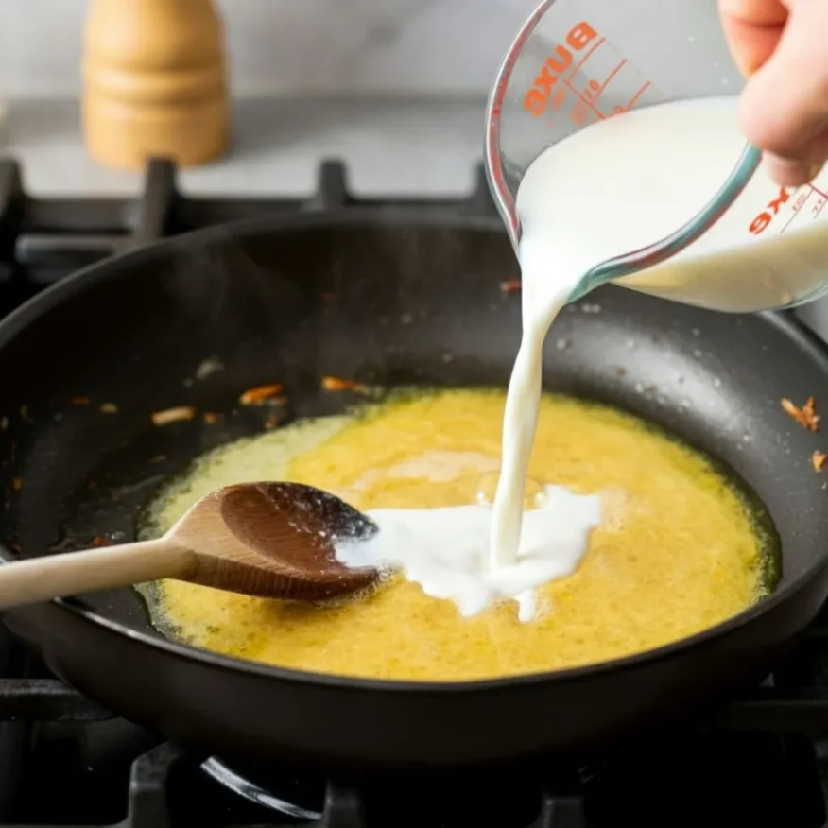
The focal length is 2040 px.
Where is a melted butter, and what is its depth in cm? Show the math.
Location: (446, 461)
Opposite edges: (153, 532), (758, 537)
Span in pixels = √((758 - 153)² + (537 - 532)²) = 605 px
Physical span ≈ 19.1 cm
Distance from the camera = focal length · physical span / span in pixels = 2040 · 19.1 / 605 = 64.4 cm
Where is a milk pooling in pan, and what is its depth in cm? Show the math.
Location: (465, 550)
Opposite edges: (338, 558), (588, 541)
Span in pixels = √((588 - 338)² + (558 - 541)²) = 251 px
Physical span ≈ 7.8 cm
Distance from the camera = focal length · physical span / span in pixels = 2040 · 7.8 / 251 = 63.4 cm
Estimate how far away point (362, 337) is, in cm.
73.3
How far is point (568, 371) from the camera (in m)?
0.730
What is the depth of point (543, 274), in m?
0.595
